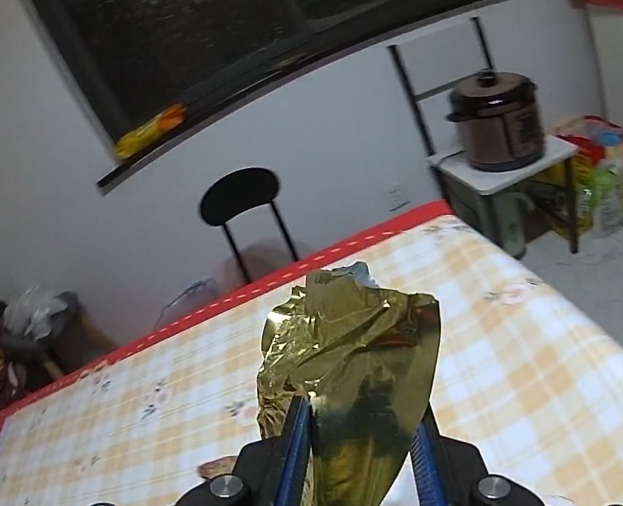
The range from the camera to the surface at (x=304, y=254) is 1.571m.
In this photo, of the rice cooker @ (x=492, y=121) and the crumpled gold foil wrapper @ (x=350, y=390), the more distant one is the rice cooker.
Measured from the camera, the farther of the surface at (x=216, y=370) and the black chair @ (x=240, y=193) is the black chair @ (x=240, y=193).
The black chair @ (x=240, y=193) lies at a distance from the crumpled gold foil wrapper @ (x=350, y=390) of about 1.057m.
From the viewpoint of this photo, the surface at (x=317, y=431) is 0.108m away.
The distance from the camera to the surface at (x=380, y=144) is 1.441m.
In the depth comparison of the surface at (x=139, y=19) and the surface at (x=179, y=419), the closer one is the surface at (x=179, y=419).
